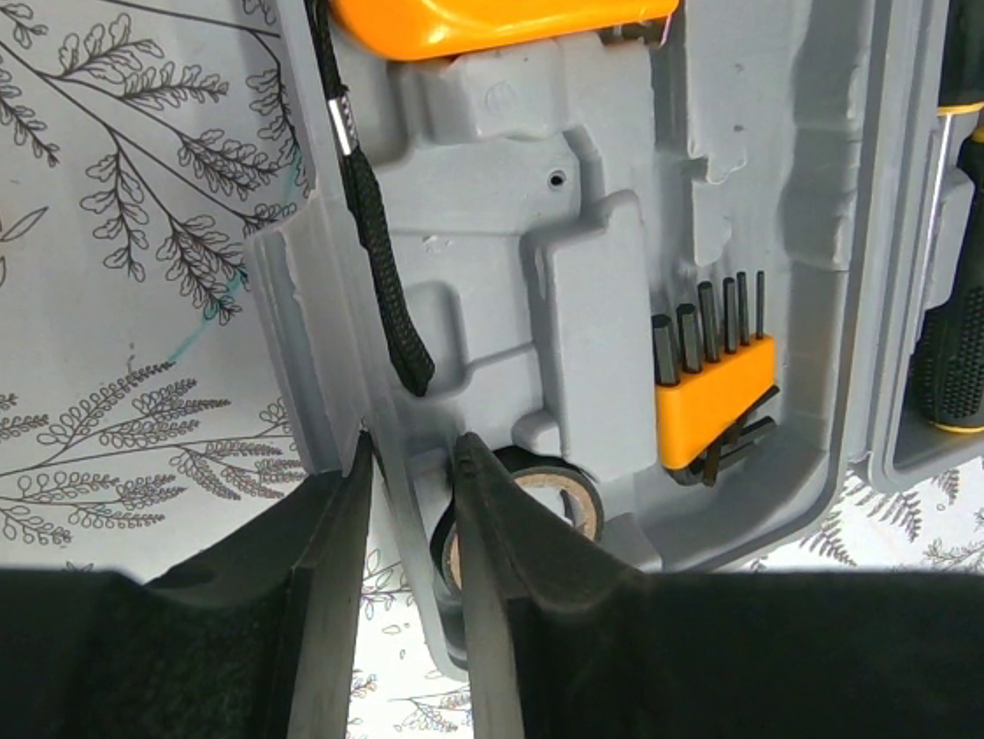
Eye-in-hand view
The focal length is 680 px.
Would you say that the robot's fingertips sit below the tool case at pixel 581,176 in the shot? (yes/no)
yes
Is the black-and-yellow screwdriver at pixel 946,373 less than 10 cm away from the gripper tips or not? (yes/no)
no
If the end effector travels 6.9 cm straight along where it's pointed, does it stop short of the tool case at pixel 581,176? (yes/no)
no
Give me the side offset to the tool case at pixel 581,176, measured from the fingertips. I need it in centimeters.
3.4 cm right
